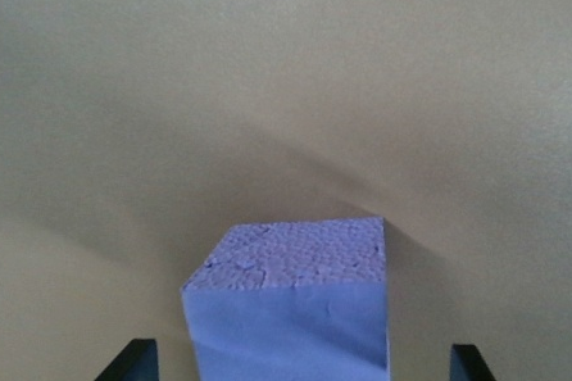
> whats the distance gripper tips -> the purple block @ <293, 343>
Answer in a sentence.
Right now, the purple block @ <293, 343> is 0.8 inches from the gripper tips.
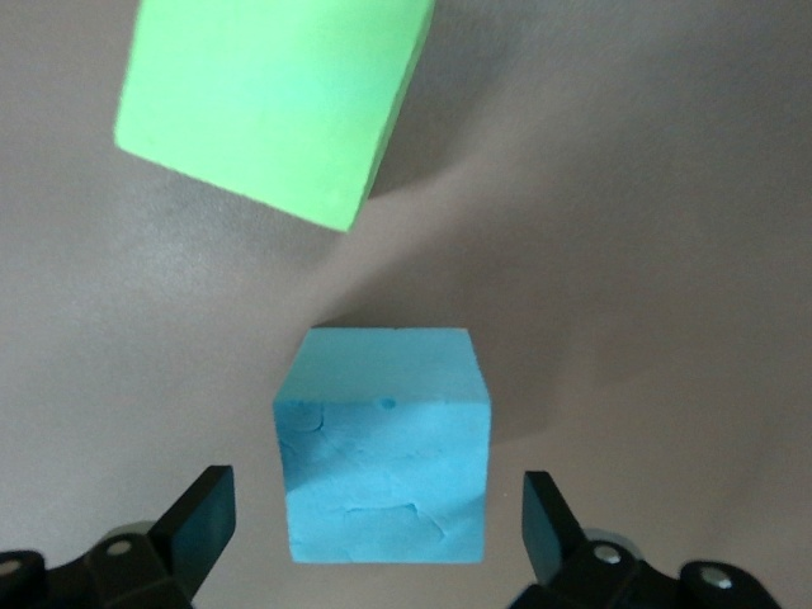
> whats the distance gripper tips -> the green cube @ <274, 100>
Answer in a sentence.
Right now, the green cube @ <274, 100> is 4.9 inches from the gripper tips.
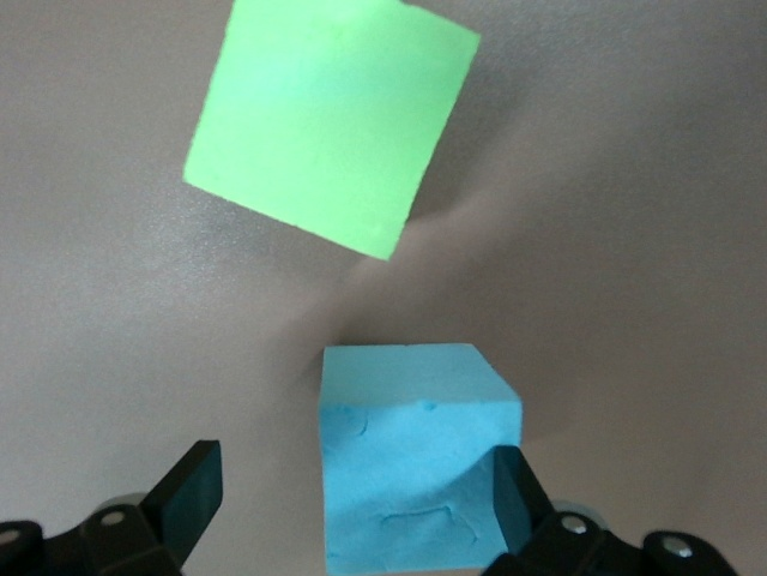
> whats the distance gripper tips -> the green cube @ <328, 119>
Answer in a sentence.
Right now, the green cube @ <328, 119> is 4.6 inches from the gripper tips.
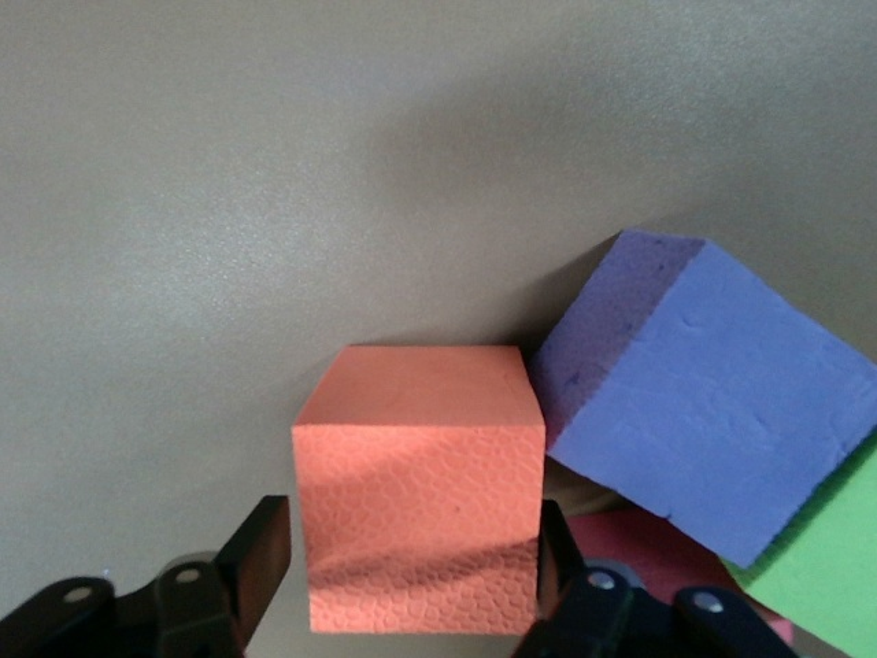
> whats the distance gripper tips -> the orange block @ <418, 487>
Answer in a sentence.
Right now, the orange block @ <418, 487> is 1.8 inches from the gripper tips.
